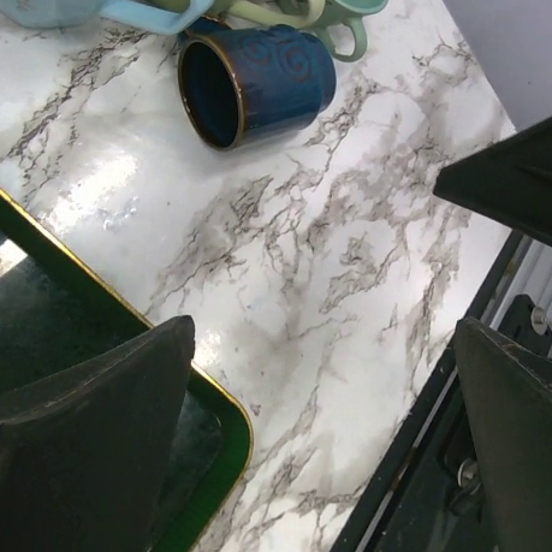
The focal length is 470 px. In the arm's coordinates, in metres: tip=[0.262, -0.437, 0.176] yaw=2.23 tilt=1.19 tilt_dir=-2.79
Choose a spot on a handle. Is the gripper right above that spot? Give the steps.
Handle: pixel (154, 19)
Going straight down, the gripper lands at: (169, 347)
Gap right in the picture ≈ -0.039 m
Gap up in the picture ≈ 0.154 m
Picture right, in the arm's axes = (cos(yaw), sin(yaw)) = (cos(2.23), sin(2.23)) = (-0.612, 0.790)
Picture up, in the arm's axes = (-sin(yaw), cos(yaw)) = (-0.790, -0.612)
Move = gap right × picture right + gap up × picture up = -0.039 × (-0.612, 0.790) + 0.154 × (-0.790, -0.612) = (-0.098, -0.125) m
Target = tip + move = (0.262, -0.437) + (-0.098, -0.125) = (0.164, -0.562) m
Length of the move = √((-0.098)² + (-0.125)²) = 0.159 m
Lined up (within 0.02 m)? 0.159 ≥ 0.02, so no
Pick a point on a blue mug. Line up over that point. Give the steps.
Blue mug: pixel (42, 1)
Going straight down, the gripper lands at: (169, 347)
Gap right in the picture ≈ -0.084 m
Gap up in the picture ≈ 0.153 m
Picture right, in the arm's axes = (cos(yaw), sin(yaw)) = (cos(2.23), sin(2.23)) = (-0.612, 0.790)
Picture up, in the arm's axes = (-sin(yaw), cos(yaw)) = (-0.790, -0.612)
Move = gap right × picture right + gap up × picture up = -0.084 × (-0.612, 0.790) + 0.153 × (-0.790, -0.612) = (-0.069, -0.160) m
Target = tip + move = (0.262, -0.437) + (-0.069, -0.160) = (0.193, -0.597) m
Length of the move = √((-0.069)² + (-0.160)²) = 0.174 m
Lined up to begin with (within 0.02 m)? 0.174 ≥ 0.02, so no
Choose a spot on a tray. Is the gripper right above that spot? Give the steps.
Tray: pixel (45, 300)
Going straight down, the gripper lands at: (169, 347)
Gap right in the picture ≈ -0.064 m
Gap up in the picture ≈ 0.020 m
Picture right, in the arm's axes = (cos(yaw), sin(yaw)) = (cos(2.23), sin(2.23)) = (-0.612, 0.790)
Picture up, in the arm's axes = (-sin(yaw), cos(yaw)) = (-0.790, -0.612)
Move = gap right × picture right + gap up × picture up = -0.064 × (-0.612, 0.790) + 0.020 × (-0.790, -0.612) = (0.023, -0.063) m
Target = tip + move = (0.262, -0.437) + (0.023, -0.063) = (0.285, -0.500) m
Length of the move = √(0.023² + (-0.063)²) = 0.067 m
Lined up (within 0.02 m)? 0.067 ≥ 0.02, so no
